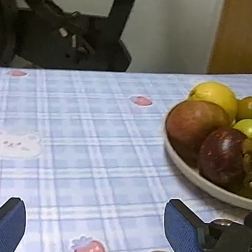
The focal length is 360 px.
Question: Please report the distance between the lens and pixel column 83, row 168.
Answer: Estimated at 331 mm.

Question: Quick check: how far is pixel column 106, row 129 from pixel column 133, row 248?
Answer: Best guess: 158 mm.

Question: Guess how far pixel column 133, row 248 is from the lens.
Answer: The depth is 263 mm.

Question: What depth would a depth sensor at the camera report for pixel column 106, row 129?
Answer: Somewhere near 391 mm.

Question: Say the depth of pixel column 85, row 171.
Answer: Estimated at 328 mm.

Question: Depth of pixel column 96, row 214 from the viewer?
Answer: 287 mm.

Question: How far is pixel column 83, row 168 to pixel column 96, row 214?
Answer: ~57 mm

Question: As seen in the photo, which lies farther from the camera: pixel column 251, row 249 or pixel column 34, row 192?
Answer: Pixel column 34, row 192 is the more distant one.

